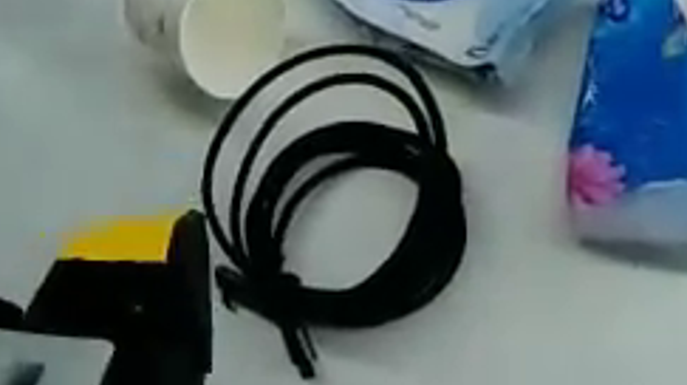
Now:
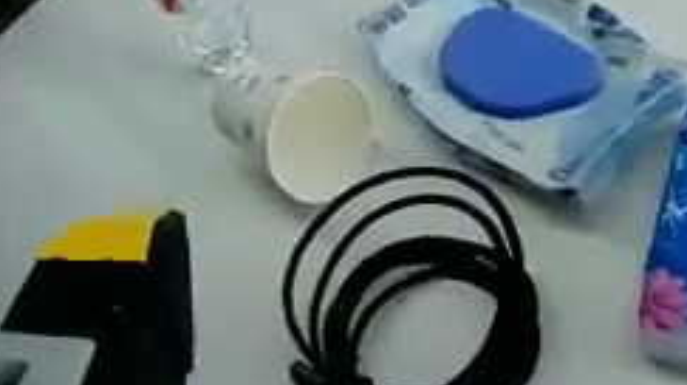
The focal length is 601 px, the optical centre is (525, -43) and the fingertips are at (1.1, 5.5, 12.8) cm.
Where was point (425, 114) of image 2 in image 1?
[339, 0]
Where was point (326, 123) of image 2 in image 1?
[239, 14]
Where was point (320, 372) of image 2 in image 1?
[246, 275]
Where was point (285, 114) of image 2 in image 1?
[197, 7]
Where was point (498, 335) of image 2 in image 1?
[422, 219]
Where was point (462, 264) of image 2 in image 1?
[384, 151]
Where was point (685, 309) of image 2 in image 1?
[614, 185]
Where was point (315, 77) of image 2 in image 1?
out of view
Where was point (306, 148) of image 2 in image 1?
[219, 42]
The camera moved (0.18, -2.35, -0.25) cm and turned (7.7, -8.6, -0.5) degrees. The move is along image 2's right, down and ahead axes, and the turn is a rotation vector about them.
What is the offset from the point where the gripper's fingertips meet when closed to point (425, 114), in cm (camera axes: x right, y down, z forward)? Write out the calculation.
Match in image 1: (339, 0)
Lens distortion: too large to triangulate
Depth by eye ≈ 34.1 cm
Right of the camera ≈ -5.9 cm
Down from the camera ≈ 9.2 cm
Offset = (right, down, depth) − fingertips = (-5.9, 9.2, 34.1) − (1.1, 5.5, 12.8) = (-7.0, 3.7, 21.3) cm
Between the fingers? no
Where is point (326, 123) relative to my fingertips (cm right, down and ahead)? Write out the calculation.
Match in image 1: (239, 14)
Lens distortion: too large to triangulate
Depth by eye ≈ 31.7 cm
Right of the camera ≈ -11.2 cm
Down from the camera ≈ 9.4 cm
Offset = (right, down, depth) − fingertips = (-11.2, 9.4, 31.7) − (1.1, 5.5, 12.8) = (-12.3, 3.9, 18.9) cm
Between the fingers? no
